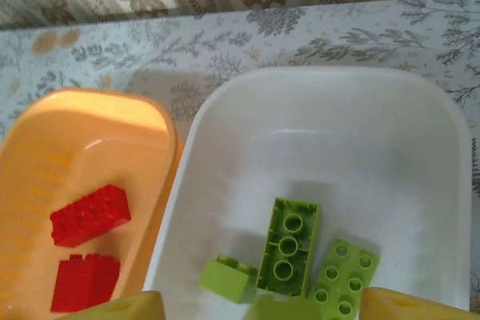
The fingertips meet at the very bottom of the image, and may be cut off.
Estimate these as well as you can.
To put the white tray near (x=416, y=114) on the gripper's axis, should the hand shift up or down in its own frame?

up

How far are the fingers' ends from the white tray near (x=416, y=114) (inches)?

about 6.2in

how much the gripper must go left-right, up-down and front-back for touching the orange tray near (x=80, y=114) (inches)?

6.2in left; 0.5in up; 8.2in forward

